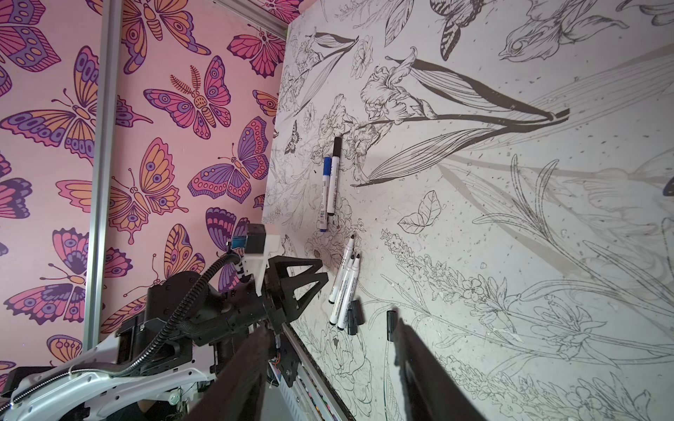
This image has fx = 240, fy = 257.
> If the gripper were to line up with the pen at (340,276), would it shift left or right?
Right.
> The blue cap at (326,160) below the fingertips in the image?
No.
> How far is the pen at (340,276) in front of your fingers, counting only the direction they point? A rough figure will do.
~25 centimeters.
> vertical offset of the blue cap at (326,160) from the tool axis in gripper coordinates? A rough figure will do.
5 centimeters down.
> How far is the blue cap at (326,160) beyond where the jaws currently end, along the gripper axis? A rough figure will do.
~39 centimeters.
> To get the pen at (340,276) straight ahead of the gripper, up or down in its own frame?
Down.
